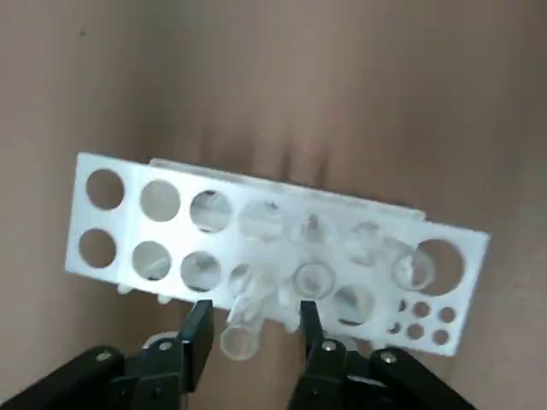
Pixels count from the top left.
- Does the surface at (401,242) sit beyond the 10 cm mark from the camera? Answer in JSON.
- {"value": true}
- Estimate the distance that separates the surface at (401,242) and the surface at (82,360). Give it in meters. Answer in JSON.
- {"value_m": 0.150}
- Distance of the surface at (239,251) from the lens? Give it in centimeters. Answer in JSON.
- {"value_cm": 17.8}
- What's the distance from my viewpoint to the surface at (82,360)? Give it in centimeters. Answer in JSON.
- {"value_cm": 9.9}
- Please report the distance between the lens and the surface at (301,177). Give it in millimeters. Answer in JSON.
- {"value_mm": 268}
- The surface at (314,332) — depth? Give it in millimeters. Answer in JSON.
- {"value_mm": 118}
